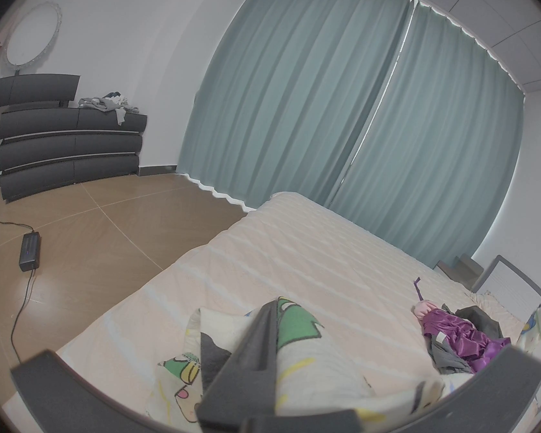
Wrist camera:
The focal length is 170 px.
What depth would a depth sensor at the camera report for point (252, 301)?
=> around 24.8 centimeters
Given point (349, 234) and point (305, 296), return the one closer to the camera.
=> point (305, 296)
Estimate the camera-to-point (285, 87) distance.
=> around 119.6 centimeters
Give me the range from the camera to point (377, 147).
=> around 110.0 centimeters
